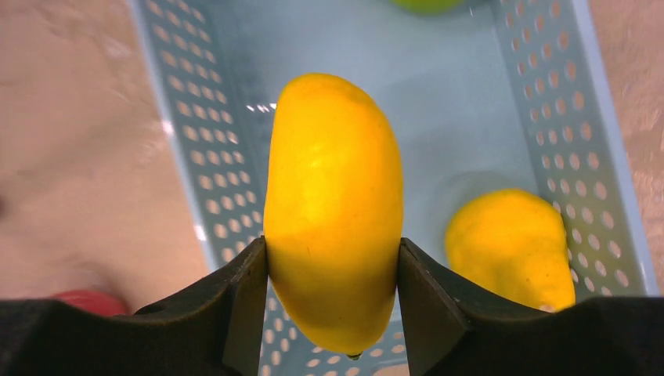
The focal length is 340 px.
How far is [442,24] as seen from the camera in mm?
231

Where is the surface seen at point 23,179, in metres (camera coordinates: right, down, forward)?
(-0.285, -0.012, 0.304)

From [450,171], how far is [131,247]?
10.61 inches

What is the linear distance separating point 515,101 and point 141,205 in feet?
0.986

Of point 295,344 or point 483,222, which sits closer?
point 483,222

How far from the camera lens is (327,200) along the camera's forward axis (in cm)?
11.2

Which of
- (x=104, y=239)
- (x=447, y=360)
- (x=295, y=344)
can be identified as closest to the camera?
(x=447, y=360)

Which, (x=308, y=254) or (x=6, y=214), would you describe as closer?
(x=308, y=254)

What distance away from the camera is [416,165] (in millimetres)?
242

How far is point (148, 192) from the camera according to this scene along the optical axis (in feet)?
0.932

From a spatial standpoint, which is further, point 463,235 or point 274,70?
point 274,70

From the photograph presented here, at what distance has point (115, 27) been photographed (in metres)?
0.276

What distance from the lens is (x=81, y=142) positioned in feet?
0.953

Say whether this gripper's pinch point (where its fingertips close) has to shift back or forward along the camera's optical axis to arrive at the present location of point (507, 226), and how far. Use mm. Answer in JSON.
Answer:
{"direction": "forward", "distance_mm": 37}

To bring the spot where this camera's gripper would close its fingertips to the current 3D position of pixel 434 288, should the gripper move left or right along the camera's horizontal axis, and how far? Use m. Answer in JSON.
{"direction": "right", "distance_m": 0.027}

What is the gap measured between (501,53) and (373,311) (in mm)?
195

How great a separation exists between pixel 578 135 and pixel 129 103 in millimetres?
317

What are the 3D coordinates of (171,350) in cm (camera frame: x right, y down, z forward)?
(-2.4, 2.2, 4.8)

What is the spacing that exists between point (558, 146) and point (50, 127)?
15.41 inches

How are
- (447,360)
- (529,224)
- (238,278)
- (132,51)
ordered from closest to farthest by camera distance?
(447,360), (238,278), (529,224), (132,51)

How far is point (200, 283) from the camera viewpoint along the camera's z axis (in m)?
0.095

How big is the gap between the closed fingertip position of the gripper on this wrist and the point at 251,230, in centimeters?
9.9

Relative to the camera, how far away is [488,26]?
226mm

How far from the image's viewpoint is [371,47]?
24.0cm

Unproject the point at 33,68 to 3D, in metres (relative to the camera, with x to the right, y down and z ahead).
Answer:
(-0.265, -0.108, 0.292)

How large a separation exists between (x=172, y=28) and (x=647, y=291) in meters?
0.286

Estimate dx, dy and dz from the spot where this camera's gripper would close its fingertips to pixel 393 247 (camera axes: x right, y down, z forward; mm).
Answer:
(22, -6, -25)
